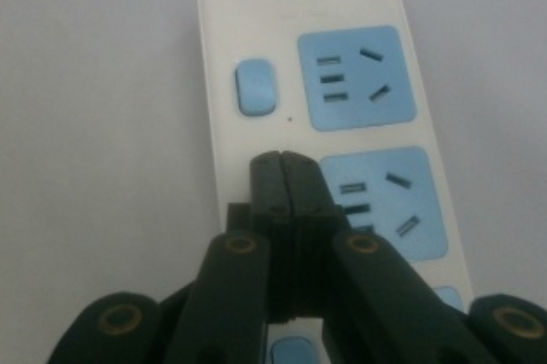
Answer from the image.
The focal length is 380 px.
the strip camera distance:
0.122 m
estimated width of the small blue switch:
0.012 m
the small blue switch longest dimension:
0.018 m
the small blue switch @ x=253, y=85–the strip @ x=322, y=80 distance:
0.023 m
